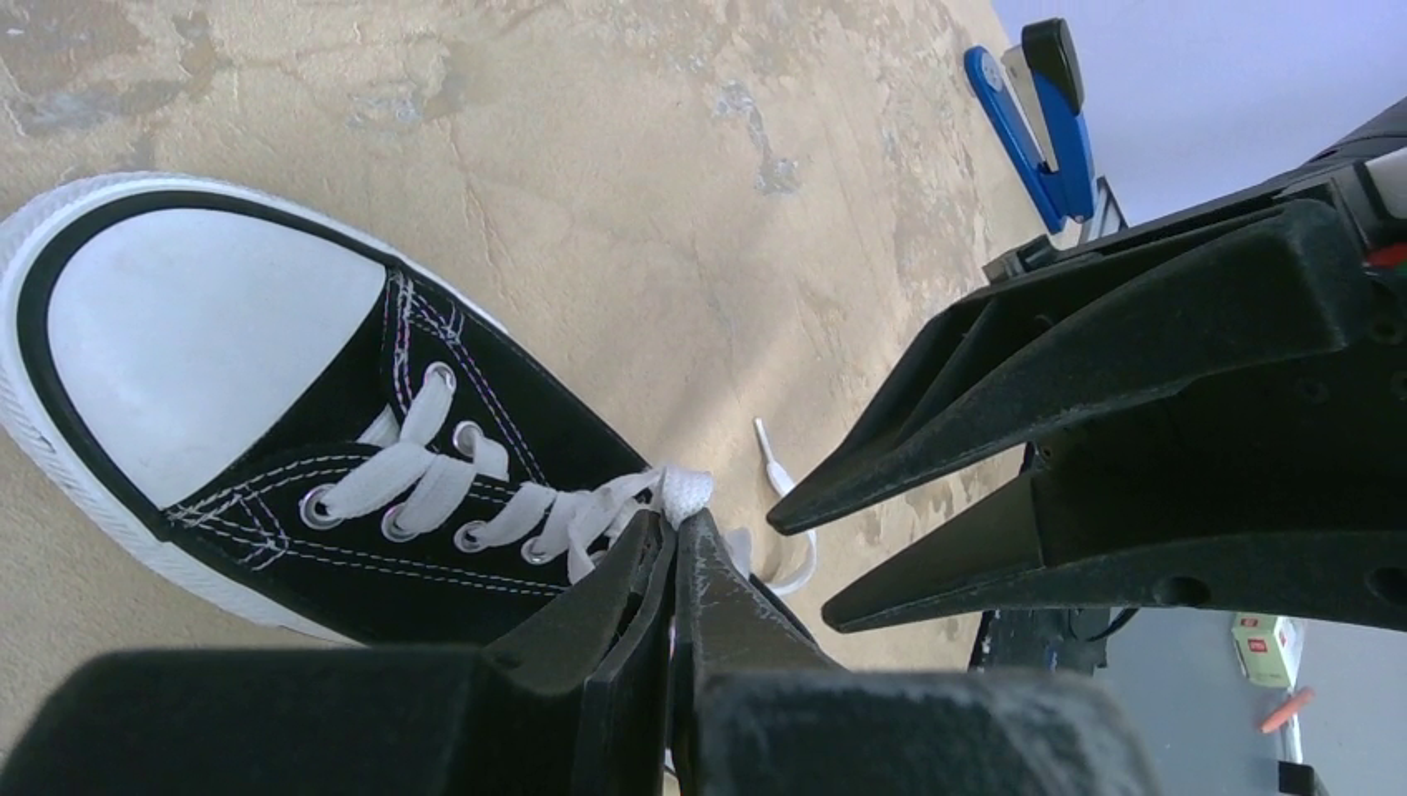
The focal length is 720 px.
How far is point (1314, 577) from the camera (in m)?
0.124
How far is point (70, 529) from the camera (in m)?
0.147
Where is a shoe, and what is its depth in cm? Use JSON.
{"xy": [296, 422], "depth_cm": 14.4}
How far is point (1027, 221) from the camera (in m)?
0.524
